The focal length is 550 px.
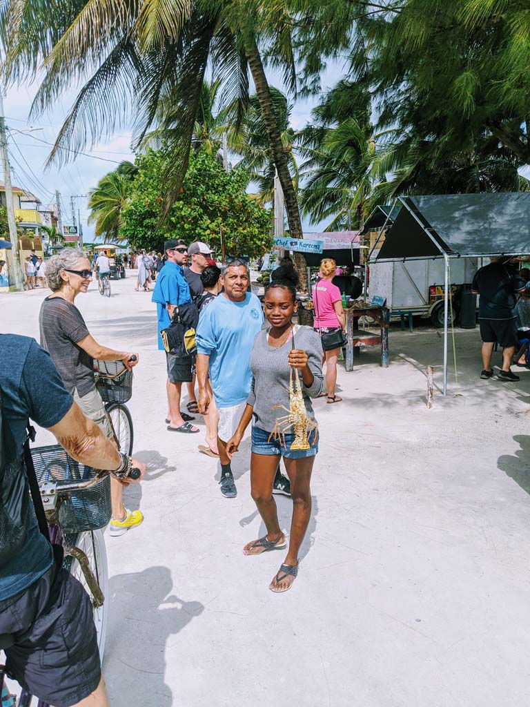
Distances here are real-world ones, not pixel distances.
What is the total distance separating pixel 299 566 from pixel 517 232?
593 cm

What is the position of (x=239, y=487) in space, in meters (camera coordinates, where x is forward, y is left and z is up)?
(4.48, 0.21, -1.08)

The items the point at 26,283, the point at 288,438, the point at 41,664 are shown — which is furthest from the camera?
the point at 26,283

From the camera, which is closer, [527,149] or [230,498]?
[230,498]

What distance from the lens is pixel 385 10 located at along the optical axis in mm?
5734

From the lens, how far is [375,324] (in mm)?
13312

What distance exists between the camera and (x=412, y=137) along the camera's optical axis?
8.59 m

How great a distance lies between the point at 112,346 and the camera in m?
10.8

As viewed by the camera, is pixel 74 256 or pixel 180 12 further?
pixel 180 12

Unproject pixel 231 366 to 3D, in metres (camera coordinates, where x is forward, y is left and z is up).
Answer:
(4.00, 0.24, -0.10)

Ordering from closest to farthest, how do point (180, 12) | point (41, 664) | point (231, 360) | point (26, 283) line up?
point (41, 664)
point (231, 360)
point (180, 12)
point (26, 283)

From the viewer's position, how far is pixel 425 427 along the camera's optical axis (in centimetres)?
582

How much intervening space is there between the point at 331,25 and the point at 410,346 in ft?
20.4

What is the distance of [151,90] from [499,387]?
7.91 metres

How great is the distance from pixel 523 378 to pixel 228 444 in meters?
5.92

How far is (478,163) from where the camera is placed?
41.1ft

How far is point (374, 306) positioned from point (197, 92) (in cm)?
514

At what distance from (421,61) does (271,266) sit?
16721mm

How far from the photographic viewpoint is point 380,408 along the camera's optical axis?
21.6ft

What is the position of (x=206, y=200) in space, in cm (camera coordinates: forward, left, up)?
(1484, 156, 410)

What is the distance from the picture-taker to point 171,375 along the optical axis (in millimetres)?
5633

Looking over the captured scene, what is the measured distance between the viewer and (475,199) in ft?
26.2

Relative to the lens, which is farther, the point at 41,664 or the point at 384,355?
the point at 384,355
